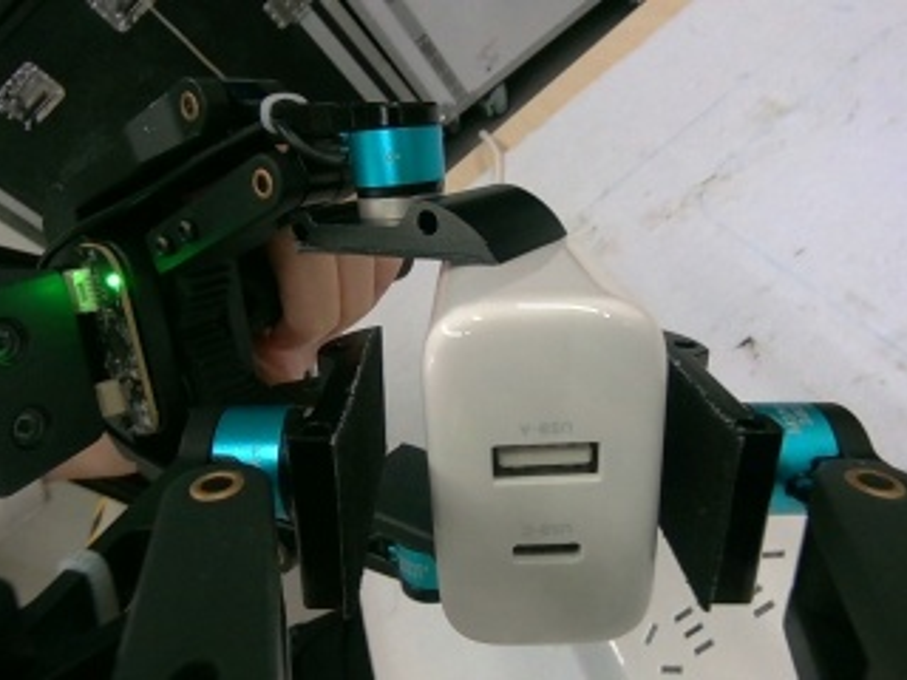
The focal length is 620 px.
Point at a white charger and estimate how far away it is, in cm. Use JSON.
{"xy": [545, 375], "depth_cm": 7.2}
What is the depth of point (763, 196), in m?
0.351
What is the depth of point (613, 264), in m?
0.391
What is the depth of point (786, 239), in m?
0.327
